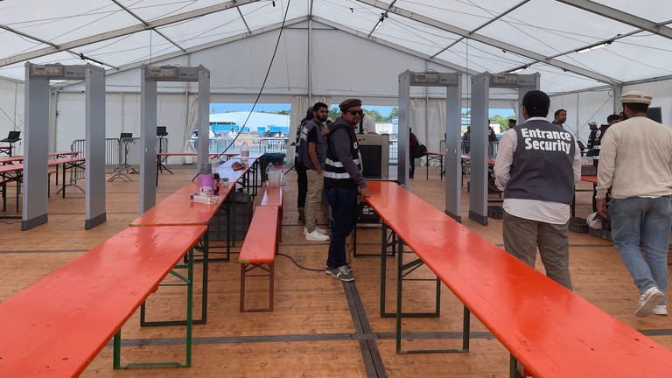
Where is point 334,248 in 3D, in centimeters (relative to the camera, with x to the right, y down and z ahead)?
(-1, 46, 369)

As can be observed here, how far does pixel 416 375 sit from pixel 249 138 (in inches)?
563

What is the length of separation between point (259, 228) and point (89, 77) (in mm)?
3129

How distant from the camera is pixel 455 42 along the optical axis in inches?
492

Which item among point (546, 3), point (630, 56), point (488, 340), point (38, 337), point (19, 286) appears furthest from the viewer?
point (630, 56)

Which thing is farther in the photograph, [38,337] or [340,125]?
[340,125]

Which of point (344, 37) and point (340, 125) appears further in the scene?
point (344, 37)

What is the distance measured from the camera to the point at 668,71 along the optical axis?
34.0 ft

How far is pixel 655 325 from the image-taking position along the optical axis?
9.29ft

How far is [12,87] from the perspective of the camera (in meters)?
12.3

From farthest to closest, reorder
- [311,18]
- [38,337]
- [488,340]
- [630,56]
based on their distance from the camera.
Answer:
1. [311,18]
2. [630,56]
3. [488,340]
4. [38,337]

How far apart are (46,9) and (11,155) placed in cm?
490

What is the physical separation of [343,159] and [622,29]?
7962 mm

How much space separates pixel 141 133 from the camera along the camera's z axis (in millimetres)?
5770

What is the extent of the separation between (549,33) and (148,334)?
1001cm

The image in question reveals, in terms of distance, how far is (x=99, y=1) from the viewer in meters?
8.78

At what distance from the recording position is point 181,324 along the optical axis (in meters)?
2.83

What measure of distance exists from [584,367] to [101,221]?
5829 mm

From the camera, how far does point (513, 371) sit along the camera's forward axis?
138 centimetres

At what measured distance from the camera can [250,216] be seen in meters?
5.47

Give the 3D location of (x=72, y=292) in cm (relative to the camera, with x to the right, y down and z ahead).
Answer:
(-82, 32, 148)

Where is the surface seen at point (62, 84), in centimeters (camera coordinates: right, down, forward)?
(-822, -314, 1430)

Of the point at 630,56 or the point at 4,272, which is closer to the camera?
the point at 4,272
